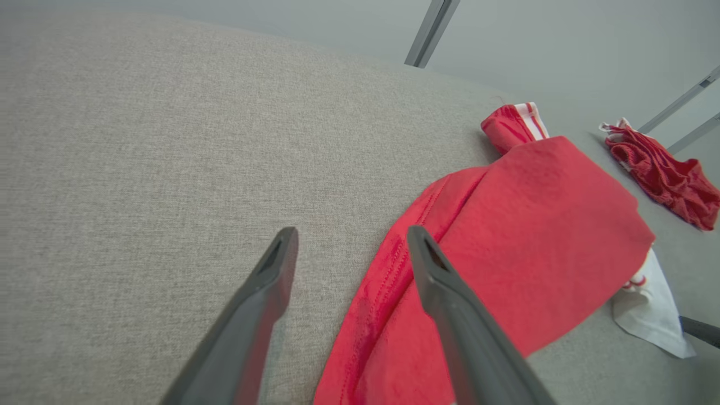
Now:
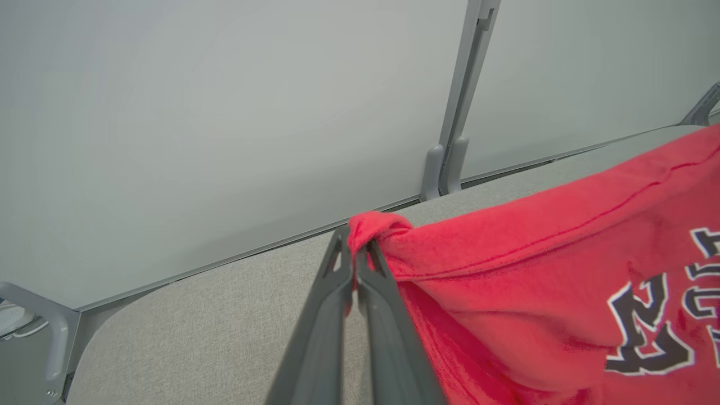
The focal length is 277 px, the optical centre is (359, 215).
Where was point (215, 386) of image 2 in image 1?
[174, 45]
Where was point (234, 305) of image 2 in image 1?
[213, 24]
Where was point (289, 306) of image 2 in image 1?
[263, 40]
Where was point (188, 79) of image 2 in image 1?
out of view
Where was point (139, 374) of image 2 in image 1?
[104, 20]
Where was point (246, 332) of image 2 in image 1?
[217, 36]
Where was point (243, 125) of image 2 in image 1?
out of view
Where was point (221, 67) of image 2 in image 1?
out of view
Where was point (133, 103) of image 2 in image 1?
out of view
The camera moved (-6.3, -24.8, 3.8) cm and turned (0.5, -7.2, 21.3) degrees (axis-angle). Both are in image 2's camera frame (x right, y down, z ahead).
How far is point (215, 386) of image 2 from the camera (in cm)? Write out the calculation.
Match in image 1: (174, 45)
Lens distortion: too large to triangulate
Depth ≈ 24.5 cm
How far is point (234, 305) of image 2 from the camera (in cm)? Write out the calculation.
Match in image 1: (213, 24)
Lens distortion: small
Without the rotation = (213, 24) rotated by (-0.5, 7.2, -21.3) degrees = (202, 95)
Disparity in y = 95 - 305 = -210 px
Pixels from centre = 95 - 215 = -120 px
Depth = (focal length × move down - pixels from centre × move ahead) / disparity = (277 × (-24.8) - (-120) × 3.8) / (-210) = (-6869.6 - (-456)) / (-210) = -6413.6 / (-210) = 30.5 cm
